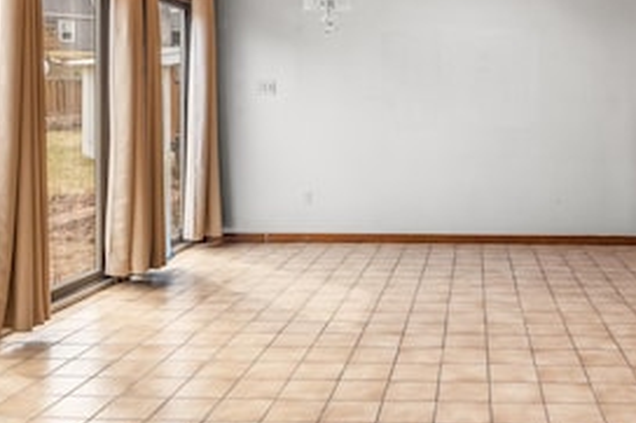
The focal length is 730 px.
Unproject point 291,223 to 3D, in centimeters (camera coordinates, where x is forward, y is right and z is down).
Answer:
(694, -21, 9)

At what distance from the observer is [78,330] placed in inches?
172

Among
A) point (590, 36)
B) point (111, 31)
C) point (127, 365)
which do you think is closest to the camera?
point (127, 365)

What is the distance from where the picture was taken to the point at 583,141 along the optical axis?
6314mm

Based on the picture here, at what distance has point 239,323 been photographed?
4353 millimetres

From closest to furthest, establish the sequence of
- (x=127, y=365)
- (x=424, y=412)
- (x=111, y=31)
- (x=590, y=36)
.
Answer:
1. (x=424, y=412)
2. (x=127, y=365)
3. (x=111, y=31)
4. (x=590, y=36)

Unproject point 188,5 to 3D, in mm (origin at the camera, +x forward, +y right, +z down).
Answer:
(6553, -1111, -1821)

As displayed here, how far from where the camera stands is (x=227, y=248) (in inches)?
265

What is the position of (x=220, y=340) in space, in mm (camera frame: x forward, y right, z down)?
(4063, -478, 656)

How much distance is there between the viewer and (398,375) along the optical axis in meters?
3.38

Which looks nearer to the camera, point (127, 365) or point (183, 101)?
point (127, 365)

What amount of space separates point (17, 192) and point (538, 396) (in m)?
2.70

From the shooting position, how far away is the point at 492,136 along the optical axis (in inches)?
255

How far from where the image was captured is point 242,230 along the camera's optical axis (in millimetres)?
7033

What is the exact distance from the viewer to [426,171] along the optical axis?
6.64 meters

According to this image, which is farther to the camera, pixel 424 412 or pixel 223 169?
pixel 223 169

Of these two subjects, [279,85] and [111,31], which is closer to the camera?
[111,31]

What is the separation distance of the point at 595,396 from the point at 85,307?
317cm

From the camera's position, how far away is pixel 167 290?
522 centimetres

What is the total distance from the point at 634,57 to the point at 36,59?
4803 mm

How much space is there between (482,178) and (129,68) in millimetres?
3182

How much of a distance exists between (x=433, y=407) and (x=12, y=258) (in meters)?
2.30

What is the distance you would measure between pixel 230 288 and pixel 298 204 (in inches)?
72.3
